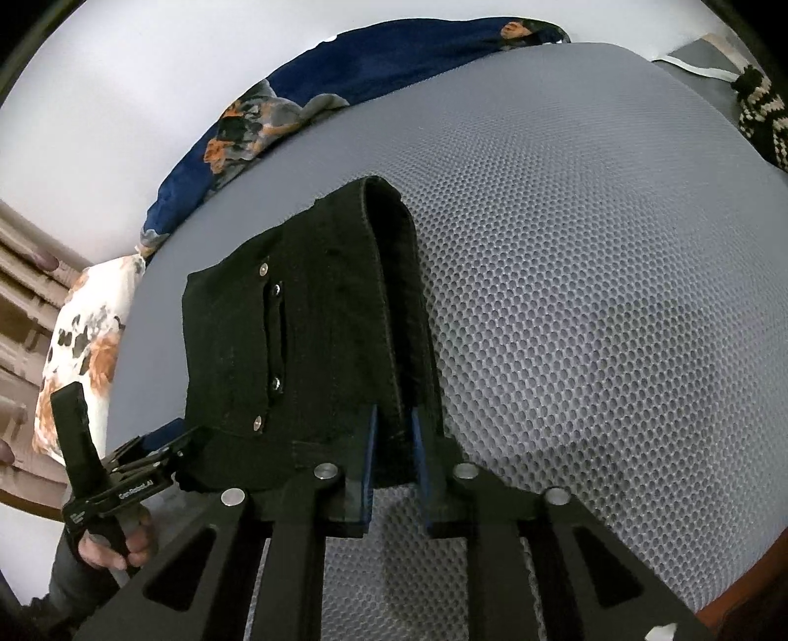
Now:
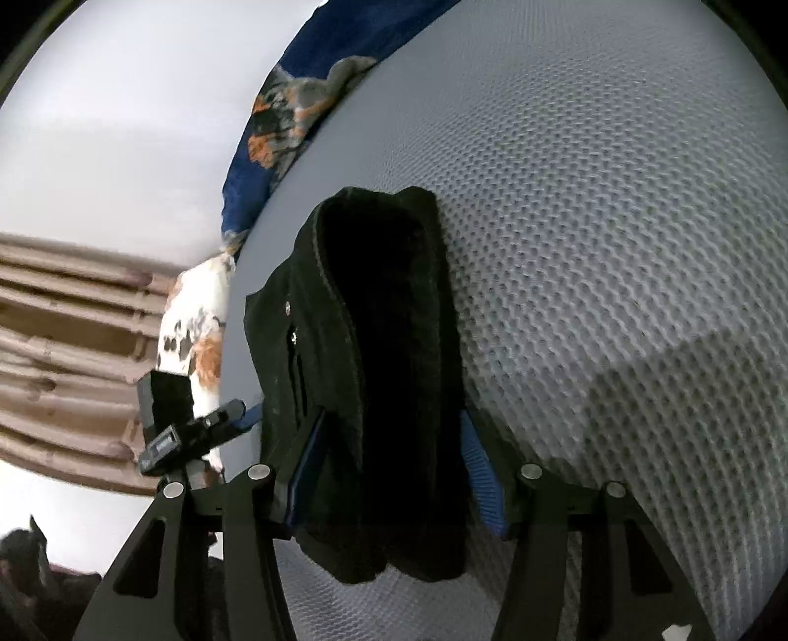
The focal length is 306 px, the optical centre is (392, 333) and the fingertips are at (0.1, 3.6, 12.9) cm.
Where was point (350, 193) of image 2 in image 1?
[380, 178]
